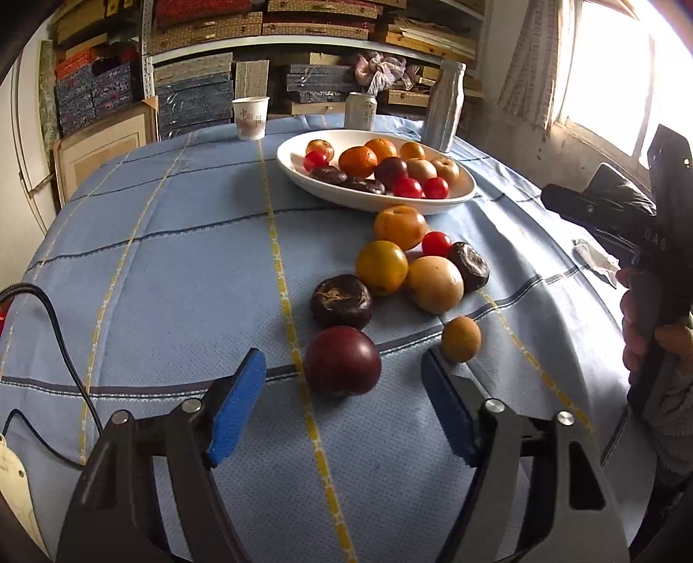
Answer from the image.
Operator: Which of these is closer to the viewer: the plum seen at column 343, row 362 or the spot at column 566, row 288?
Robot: Closer: the plum seen at column 343, row 362
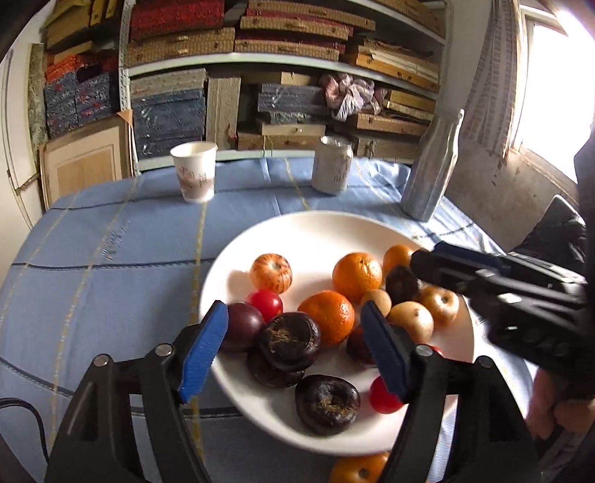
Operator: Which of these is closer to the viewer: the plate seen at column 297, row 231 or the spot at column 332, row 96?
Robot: Closer: the plate seen at column 297, row 231
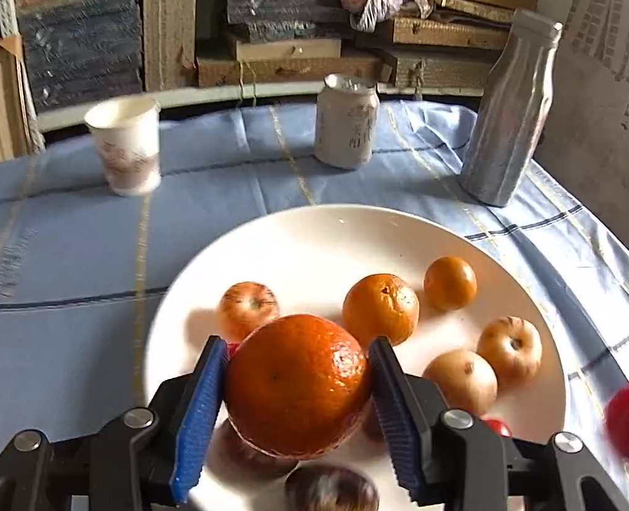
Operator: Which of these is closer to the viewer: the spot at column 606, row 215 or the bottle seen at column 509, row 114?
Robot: Closer: the bottle seen at column 509, row 114
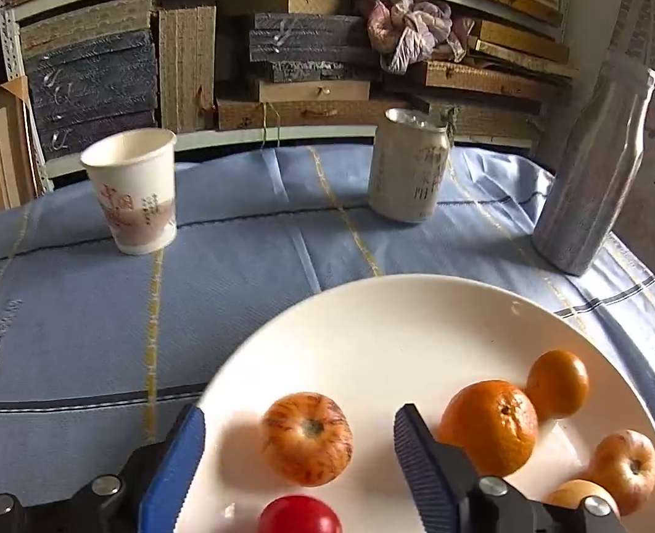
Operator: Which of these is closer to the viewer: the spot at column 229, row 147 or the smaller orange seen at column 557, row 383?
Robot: Closer: the smaller orange seen at column 557, row 383
